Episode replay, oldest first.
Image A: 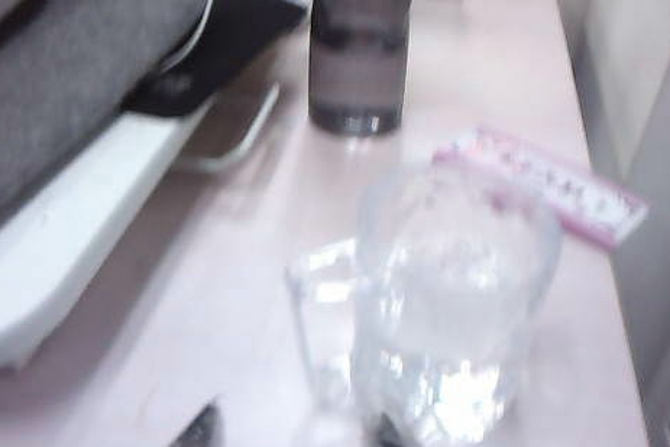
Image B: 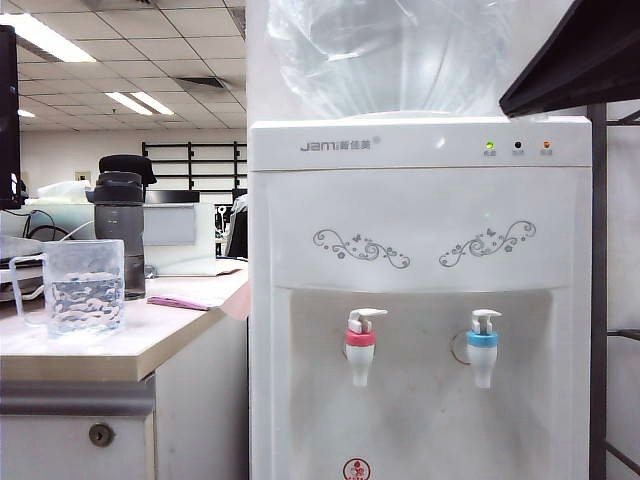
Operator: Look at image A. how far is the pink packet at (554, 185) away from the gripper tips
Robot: The pink packet at (554, 185) lies roughly 36.2 cm from the fingertips.
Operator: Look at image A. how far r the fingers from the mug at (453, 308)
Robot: The gap from the gripper tips to the mug at (453, 308) is around 14.5 cm.
